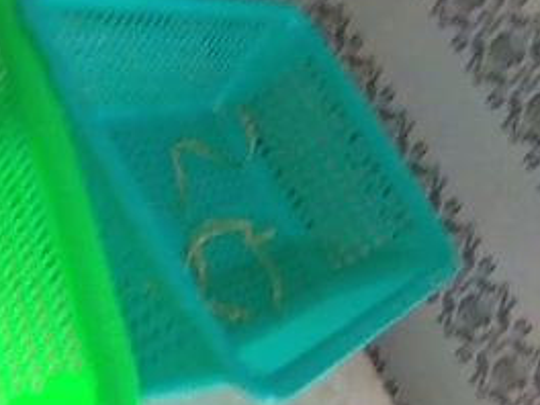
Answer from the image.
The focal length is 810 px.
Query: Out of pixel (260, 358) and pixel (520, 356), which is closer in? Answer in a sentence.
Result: Comparing how far pixel (260, 358) and pixel (520, 356) are from the camera, the nearer is pixel (260, 358).
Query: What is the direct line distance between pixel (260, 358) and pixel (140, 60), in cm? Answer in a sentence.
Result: distance from pixel (260, 358) to pixel (140, 60) is roughly 23 centimetres
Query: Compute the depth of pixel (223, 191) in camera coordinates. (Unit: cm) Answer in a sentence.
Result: The distance from the camera to pixel (223, 191) is 66 centimetres.
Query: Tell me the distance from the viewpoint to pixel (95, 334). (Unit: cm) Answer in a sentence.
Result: Relative to the camera, pixel (95, 334) sits at a depth of 34 centimetres.
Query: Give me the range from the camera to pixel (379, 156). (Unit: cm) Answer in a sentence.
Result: The camera depth at pixel (379, 156) is 69 centimetres.
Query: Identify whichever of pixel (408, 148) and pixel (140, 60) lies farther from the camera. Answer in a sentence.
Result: Between pixel (408, 148) and pixel (140, 60), the greater distance from the camera belongs to pixel (408, 148).
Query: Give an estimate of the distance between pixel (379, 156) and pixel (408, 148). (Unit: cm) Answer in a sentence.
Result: As the crow flies, pixel (379, 156) to pixel (408, 148) is 9 centimetres.
